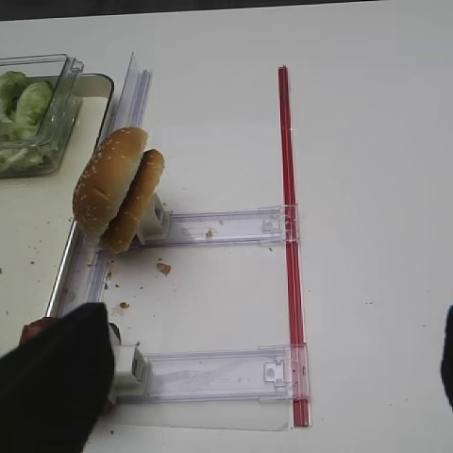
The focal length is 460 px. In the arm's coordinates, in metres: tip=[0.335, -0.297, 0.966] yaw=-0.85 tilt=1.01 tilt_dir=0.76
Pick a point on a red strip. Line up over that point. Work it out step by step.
Red strip: pixel (291, 244)
Spot straight below the gripper: below the image
Gap right in the image ≈ 0.000 m
Gap up in the image ≈ 0.157 m
Image right, in the arm's axes = (cos(yaw), sin(yaw)) = (cos(-0.85), sin(-0.85)) = (0.660, -0.751)
Image up, in the arm's axes = (-sin(yaw), cos(yaw)) = (0.751, 0.660)
Move = gap right × image right + gap up × image up = 0.000 × (0.660, -0.751) + 0.157 × (0.751, 0.660) = (0.118, 0.104) m
Goal = tip + move = (0.335, -0.297) + (0.118, 0.104) = (0.453, -0.193) m
Distance to move = √(0.118² + 0.104²) = 0.157 m
Already lined up (within 0.02 m)? 0.157 ≥ 0.02, so no
